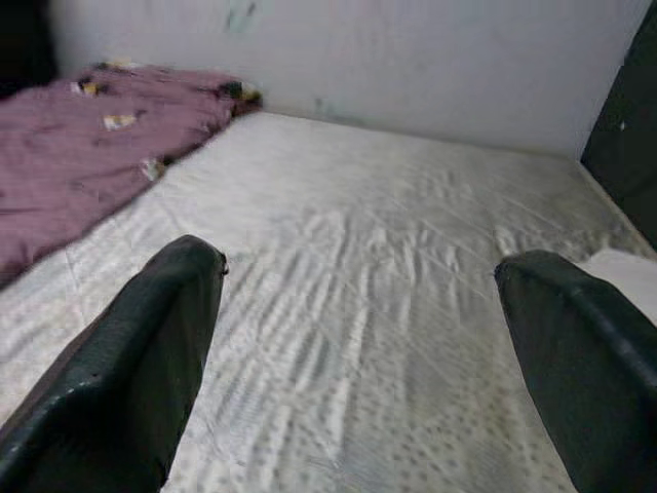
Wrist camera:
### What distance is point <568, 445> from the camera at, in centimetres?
7.7 cm

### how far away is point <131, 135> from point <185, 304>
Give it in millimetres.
1155 mm

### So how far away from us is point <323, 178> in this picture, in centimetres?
104.6 cm

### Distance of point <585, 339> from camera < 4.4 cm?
no

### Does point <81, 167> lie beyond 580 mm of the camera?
yes

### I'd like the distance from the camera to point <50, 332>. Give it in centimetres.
57.0 cm

